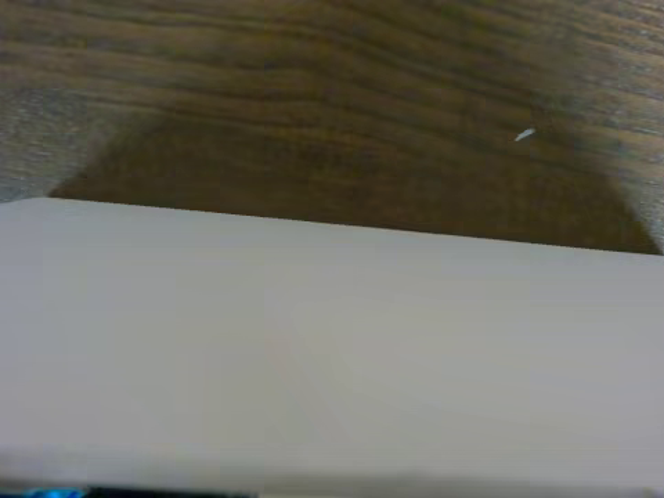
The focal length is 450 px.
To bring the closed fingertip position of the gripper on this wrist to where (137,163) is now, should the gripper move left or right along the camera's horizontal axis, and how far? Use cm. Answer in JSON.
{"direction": "left", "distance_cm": 5.8}

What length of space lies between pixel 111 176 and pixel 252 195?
4.0 cm

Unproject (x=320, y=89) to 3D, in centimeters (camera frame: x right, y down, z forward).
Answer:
(-0.3, -4.4, 12.3)

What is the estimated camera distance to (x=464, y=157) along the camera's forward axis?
0.13 metres

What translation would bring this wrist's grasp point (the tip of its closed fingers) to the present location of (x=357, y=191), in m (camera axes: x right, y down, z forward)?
(0.004, -0.051, 0.034)

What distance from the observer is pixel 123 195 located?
0.13m

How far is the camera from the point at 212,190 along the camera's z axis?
0.422 feet

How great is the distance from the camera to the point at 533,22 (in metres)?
0.12

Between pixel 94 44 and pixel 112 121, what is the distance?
20mm

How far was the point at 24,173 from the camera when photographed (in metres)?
0.13

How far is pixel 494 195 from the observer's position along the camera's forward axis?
13.0 centimetres

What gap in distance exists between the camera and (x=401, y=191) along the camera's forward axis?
12.9 centimetres

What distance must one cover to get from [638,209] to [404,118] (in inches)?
3.02

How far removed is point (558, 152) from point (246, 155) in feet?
0.29

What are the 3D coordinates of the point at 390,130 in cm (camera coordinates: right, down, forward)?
(1.7, -3.3, 12.5)

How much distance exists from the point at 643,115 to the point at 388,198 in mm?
78

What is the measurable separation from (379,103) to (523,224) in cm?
5.6

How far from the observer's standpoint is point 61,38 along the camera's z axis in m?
0.12

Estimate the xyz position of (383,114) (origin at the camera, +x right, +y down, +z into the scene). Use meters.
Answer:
(0.015, -0.038, 0.124)

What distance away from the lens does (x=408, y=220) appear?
0.429ft

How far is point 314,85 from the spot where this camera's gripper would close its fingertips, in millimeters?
84
